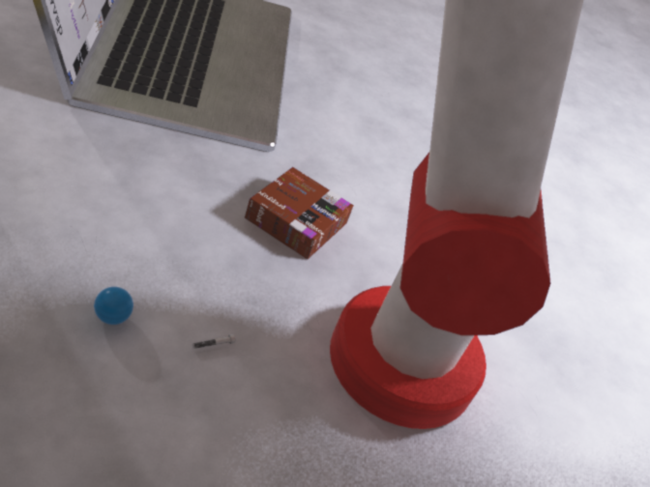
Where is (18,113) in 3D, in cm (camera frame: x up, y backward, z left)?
(13.3, -78.4, 31.4)

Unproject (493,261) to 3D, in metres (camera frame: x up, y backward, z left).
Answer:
(-0.012, -0.513, -0.113)

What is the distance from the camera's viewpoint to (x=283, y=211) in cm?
74.4

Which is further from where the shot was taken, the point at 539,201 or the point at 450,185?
the point at 539,201

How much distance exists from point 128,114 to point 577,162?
583 mm

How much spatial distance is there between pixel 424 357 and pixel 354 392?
0.067 metres

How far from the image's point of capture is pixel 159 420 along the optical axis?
576 millimetres

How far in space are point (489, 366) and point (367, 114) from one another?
0.388m

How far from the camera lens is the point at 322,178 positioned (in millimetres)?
844

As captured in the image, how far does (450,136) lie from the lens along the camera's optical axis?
48.7cm

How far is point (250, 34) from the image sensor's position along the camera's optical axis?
1.001 metres

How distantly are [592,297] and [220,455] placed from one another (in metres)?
0.456

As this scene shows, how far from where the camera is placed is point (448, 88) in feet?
1.550

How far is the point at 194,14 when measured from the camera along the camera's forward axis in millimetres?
1000

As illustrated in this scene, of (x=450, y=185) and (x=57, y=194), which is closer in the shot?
(x=450, y=185)

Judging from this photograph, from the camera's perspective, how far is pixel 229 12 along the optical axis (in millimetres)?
1029
